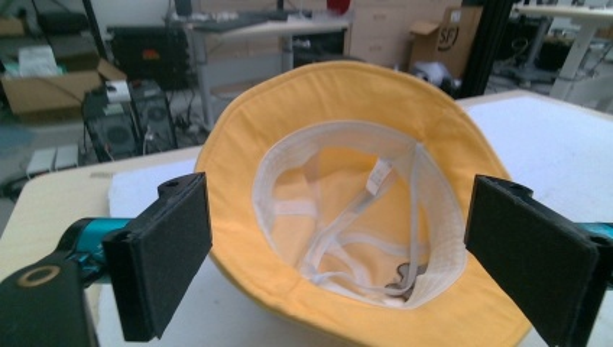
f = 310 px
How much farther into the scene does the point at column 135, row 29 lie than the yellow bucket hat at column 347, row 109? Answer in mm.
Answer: 1979
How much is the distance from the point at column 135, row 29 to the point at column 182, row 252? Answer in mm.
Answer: 2674
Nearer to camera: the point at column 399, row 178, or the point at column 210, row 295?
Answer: point at column 210, row 295
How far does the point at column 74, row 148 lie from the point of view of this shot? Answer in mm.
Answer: 1404
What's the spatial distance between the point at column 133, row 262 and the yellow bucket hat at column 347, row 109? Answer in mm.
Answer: 211
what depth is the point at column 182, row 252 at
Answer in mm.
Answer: 79
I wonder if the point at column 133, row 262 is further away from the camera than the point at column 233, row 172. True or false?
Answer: false
